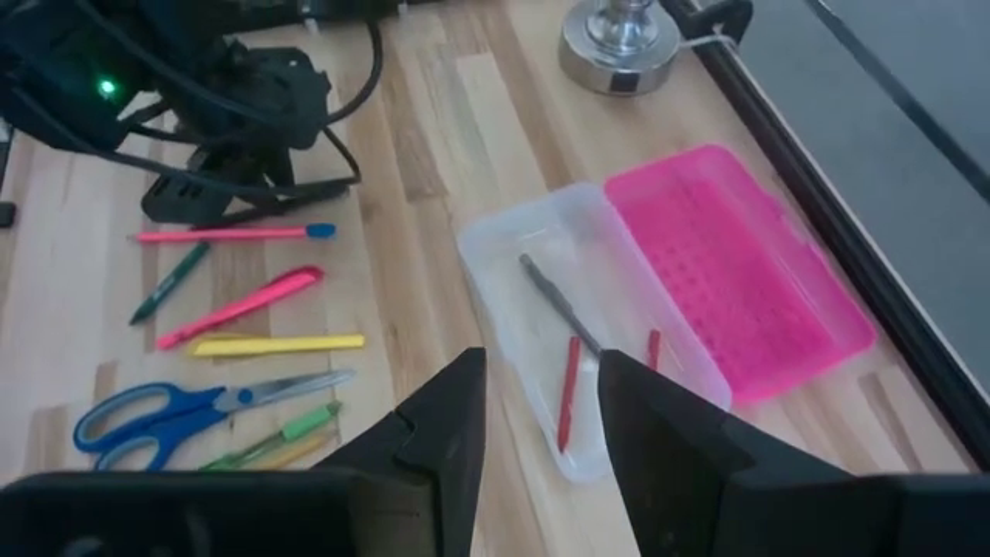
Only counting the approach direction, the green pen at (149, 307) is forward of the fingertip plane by 28 centimetres.
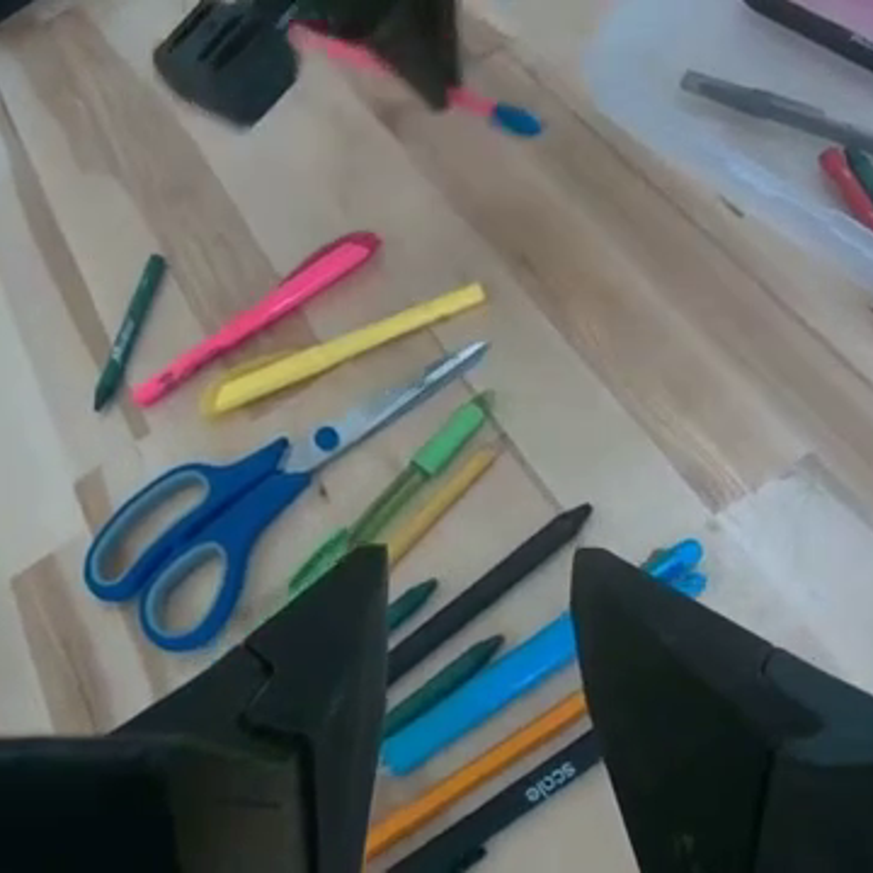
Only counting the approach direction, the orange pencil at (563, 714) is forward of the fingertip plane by 13 centimetres.
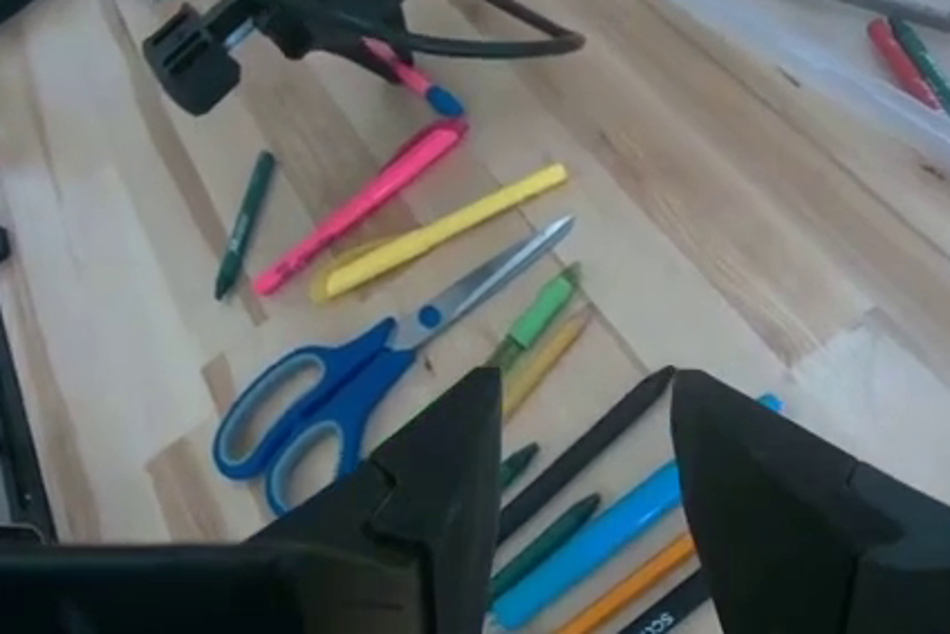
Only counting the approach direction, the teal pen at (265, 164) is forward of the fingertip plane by 31 centimetres.
